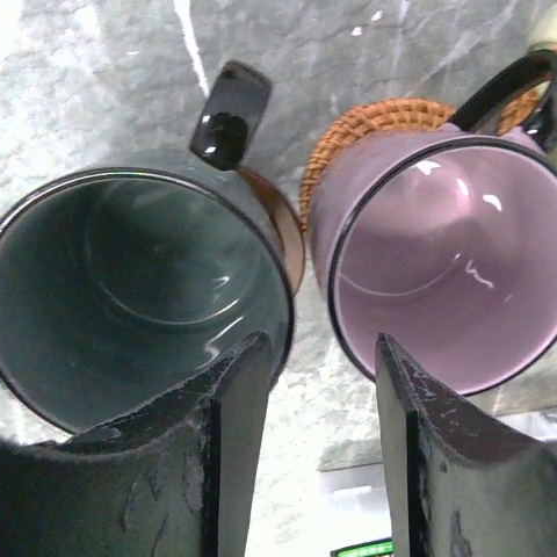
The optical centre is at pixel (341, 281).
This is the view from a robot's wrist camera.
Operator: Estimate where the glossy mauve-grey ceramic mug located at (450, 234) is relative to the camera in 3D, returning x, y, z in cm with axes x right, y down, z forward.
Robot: (5.2, -2.3, 24.2)
